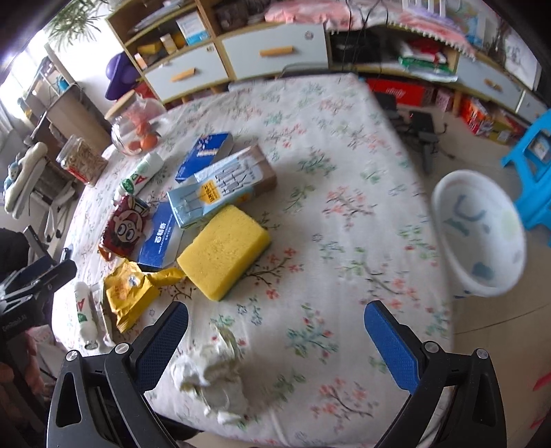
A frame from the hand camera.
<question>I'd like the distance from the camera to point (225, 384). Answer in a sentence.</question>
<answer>Point (225, 384) is at a depth of 6 inches.</answer>
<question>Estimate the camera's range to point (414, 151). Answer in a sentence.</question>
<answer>Point (414, 151) sits 24 inches from the camera.</answer>
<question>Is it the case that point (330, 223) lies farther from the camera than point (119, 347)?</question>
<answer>yes</answer>
